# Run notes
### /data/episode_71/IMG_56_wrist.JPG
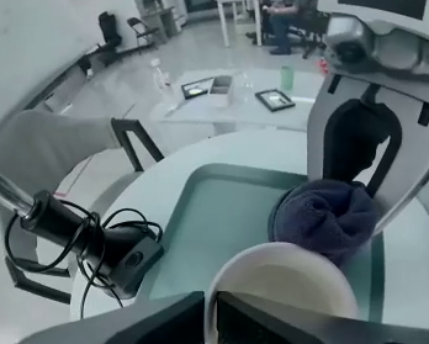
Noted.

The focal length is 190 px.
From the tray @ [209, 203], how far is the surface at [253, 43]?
approx 3.55 m
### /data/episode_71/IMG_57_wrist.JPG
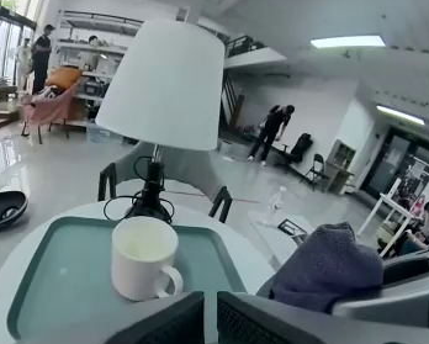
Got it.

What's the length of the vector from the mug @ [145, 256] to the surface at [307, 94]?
Straight line: 5.60 m.
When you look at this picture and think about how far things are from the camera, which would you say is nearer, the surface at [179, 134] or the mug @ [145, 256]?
The mug @ [145, 256], it seems.
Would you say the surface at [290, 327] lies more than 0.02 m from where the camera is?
yes
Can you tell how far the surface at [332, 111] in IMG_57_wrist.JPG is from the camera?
4.14 m, roughly.
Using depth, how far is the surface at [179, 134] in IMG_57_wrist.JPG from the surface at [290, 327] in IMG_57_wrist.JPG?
Roughly 0.23 m.
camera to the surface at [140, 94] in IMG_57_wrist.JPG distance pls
The camera is 0.23 m from the surface at [140, 94] in IMG_57_wrist.JPG.
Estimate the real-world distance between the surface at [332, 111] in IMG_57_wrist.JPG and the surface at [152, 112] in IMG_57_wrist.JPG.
Somewhere around 5.10 m.
